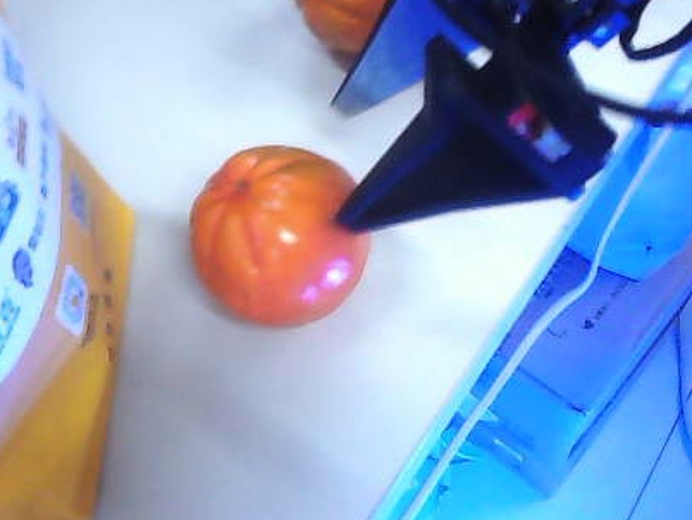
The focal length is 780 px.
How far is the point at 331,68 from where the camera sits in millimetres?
435

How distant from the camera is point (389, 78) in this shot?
1.075 ft

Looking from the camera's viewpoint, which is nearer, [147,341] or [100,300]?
[100,300]

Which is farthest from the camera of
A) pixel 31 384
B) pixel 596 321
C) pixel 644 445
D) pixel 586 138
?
pixel 644 445

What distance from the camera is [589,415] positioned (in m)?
0.82

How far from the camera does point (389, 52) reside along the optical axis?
318mm

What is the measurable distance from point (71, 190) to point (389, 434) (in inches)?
6.25

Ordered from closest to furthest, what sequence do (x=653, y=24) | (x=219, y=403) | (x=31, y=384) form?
(x=31, y=384) < (x=219, y=403) < (x=653, y=24)

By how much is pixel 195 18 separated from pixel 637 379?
853mm

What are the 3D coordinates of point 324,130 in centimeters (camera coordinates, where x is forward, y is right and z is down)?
(41.4, -1.1, -6.9)

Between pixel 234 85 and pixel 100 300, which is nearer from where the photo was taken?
pixel 100 300

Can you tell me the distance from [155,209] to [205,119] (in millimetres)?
60

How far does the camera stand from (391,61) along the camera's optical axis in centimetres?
32.2

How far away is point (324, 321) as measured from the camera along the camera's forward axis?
35.7cm

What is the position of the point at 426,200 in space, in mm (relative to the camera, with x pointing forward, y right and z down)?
(265, 27, -20)

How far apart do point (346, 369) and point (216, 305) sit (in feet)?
0.23

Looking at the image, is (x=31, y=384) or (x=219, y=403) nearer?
(x=31, y=384)

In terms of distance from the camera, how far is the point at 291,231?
302 millimetres

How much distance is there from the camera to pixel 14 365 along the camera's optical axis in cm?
24.3

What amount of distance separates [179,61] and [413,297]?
0.21 metres

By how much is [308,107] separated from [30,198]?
7.98 inches

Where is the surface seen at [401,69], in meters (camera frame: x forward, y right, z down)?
(0.325, 0.023, -0.080)

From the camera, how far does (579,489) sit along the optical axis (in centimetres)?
103.1
